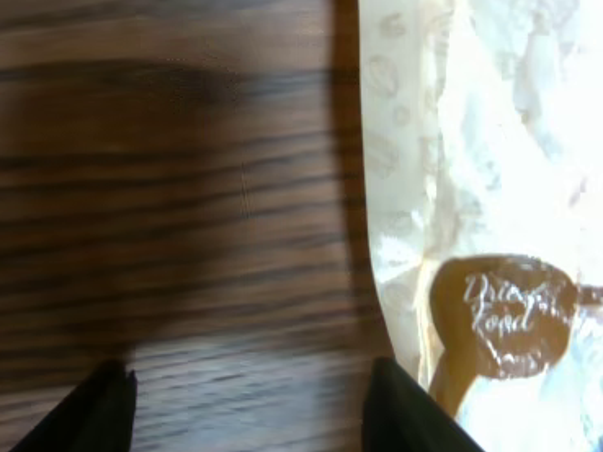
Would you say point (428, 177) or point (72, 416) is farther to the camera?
point (428, 177)

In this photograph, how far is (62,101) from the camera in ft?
0.271

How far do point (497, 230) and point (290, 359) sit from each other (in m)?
0.046

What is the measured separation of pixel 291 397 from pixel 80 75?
73mm

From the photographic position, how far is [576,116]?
0.096 metres

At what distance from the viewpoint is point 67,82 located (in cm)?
8.2

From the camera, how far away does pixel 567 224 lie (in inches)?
3.96

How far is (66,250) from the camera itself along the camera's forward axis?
0.090 meters

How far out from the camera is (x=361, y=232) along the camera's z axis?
10.2 cm

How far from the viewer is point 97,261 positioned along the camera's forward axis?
9.2 cm

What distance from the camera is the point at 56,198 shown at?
8.7cm

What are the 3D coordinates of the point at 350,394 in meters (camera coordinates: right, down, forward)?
(0.010, 0.034, 0.112)

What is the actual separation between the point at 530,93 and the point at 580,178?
0.74 inches

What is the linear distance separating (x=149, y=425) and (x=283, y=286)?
38 millimetres

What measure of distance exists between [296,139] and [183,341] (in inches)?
1.71

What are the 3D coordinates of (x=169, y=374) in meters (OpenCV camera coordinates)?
(-0.026, 0.029, 0.101)

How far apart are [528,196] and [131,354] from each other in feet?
0.253

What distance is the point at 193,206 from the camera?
0.093 meters

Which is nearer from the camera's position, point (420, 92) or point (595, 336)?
point (420, 92)

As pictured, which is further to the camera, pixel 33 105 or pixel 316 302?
pixel 316 302

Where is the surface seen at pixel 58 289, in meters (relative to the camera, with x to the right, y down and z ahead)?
(-0.044, 0.011, 0.091)
